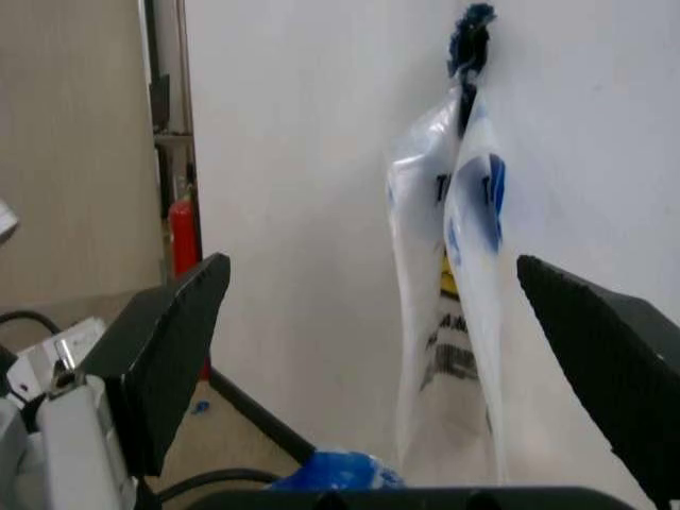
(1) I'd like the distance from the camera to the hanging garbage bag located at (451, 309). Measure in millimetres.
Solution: Approx. 478 mm.
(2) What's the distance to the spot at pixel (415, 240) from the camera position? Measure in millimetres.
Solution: Approx. 403 mm.
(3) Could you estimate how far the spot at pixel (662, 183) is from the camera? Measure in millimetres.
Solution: Approx. 331 mm.
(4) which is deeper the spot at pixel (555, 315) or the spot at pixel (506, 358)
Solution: The spot at pixel (506, 358).
